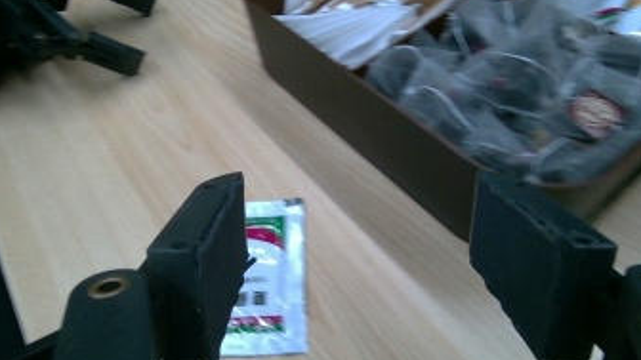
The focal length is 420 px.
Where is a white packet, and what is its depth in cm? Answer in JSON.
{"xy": [266, 332], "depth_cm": 19.6}
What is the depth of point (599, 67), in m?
0.20
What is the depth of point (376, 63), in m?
0.22
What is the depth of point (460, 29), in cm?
23.1
